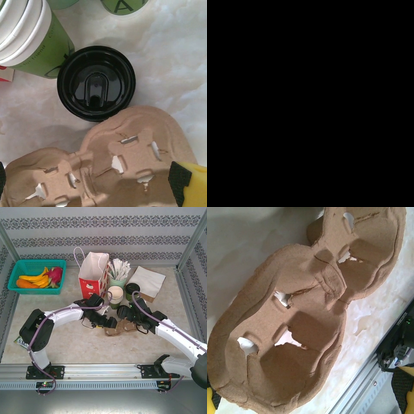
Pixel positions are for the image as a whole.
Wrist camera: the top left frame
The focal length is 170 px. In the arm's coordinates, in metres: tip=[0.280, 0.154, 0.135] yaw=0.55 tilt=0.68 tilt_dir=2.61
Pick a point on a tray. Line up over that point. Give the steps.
Tray: at (121, 160)
Going straight down, the gripper lands at: (121, 148)
Error right in the image ≈ -0.001 m
Error up in the image ≈ -0.015 m
Image right, in the arm's axes = (cos(yaw), sin(yaw)) = (cos(0.55), sin(0.55)) = (0.853, 0.523)
Image up, in the arm's axes = (-sin(yaw), cos(yaw)) = (-0.523, 0.853)
Move = error right × image right + error up × image up = -0.001 × (0.853, 0.523) + (-0.015) × (-0.523, 0.853) = (0.007, -0.013) m
New position = tip + move = (0.280, 0.154) + (0.007, -0.013) = (0.287, 0.141) m
Length of the move = √(0.007² + (-0.013)²) = 0.015 m
Lined up to begin with (within 0.02 m)? 0.015 < 0.02, so yes
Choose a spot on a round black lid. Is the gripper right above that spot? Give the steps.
Round black lid: at (96, 82)
Going straight down, the gripper lands at: (121, 148)
Error right in the image ≈ -0.024 m
Error up in the image ≈ 0.078 m
Image right, in the arm's axes = (cos(yaw), sin(yaw)) = (cos(0.55), sin(0.55)) = (0.853, 0.523)
Image up, in the arm's axes = (-sin(yaw), cos(yaw)) = (-0.523, 0.853)
Move = error right × image right + error up × image up = -0.024 × (0.853, 0.523) + 0.078 × (-0.523, 0.853) = (-0.061, 0.054) m
New position = tip + move = (0.280, 0.154) + (-0.061, 0.054) = (0.219, 0.208) m
Length of the move = √((-0.061)² + 0.054²) = 0.081 m
Lined up (within 0.02 m)? 0.081 ≥ 0.02, so no
